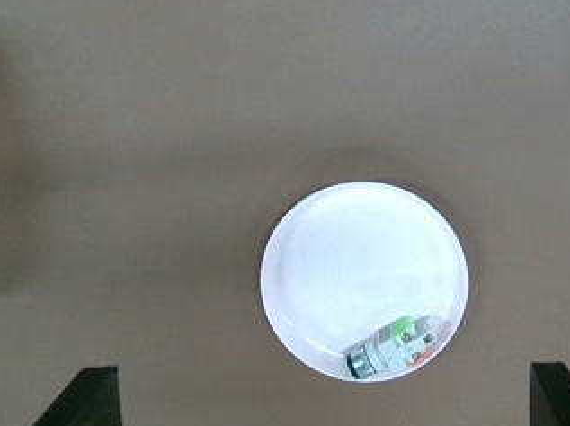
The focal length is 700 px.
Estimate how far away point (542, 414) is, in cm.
14.1
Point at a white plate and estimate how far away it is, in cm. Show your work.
Position in the image: (364, 256)
Edge pixels: (265, 309), (459, 244)
Size in pixels = sqrt((459 - 265)^2 + (309 - 244)^2) = 205 px
Physical size ≈ 18.3 cm
Distance from the camera = focal length * physical size / size in pixels = 700 * 18.3 / 205 = 62.5 cm
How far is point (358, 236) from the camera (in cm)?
62.3
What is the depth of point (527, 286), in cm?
62.9
